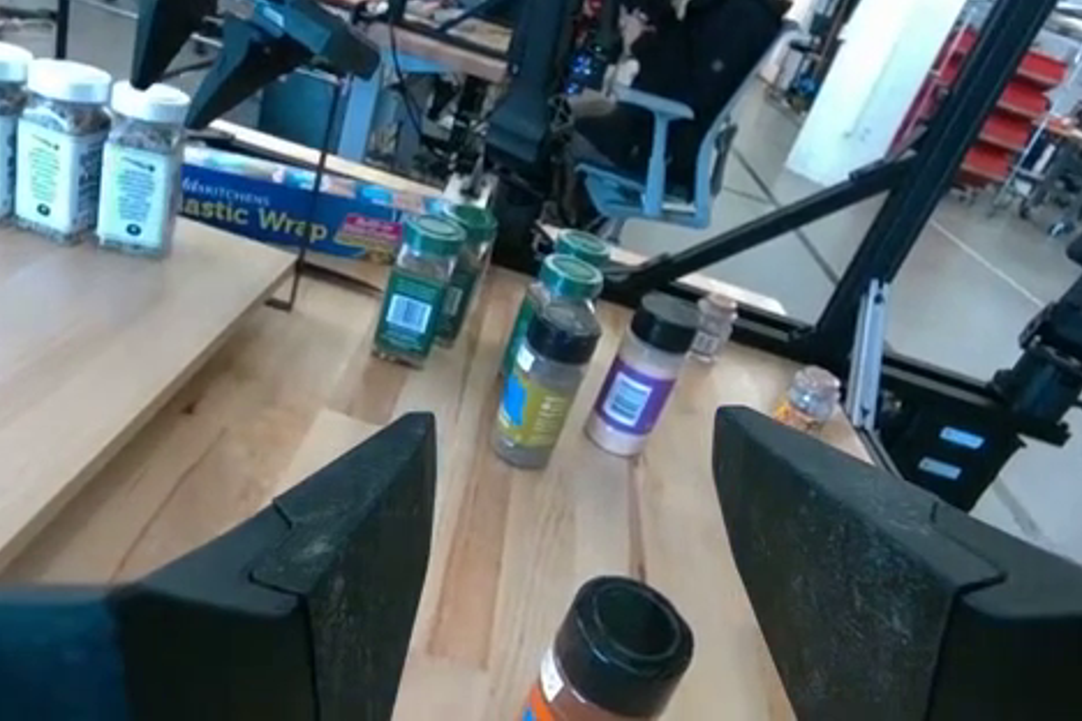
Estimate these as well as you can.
When the wrist drifts left in the image from above the black lid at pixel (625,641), is it going away from or toward the white-lidded spice jar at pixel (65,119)? Format: JSON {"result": "toward"}
Scanning the image column by column from right to left, which do you reach first, the black lid or the white-lidded spice jar? Format: JSON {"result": "the black lid"}
After applying np.flipud to the image, which would appear lower, the black lid or the white-lidded spice jar? Format: JSON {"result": "the white-lidded spice jar"}
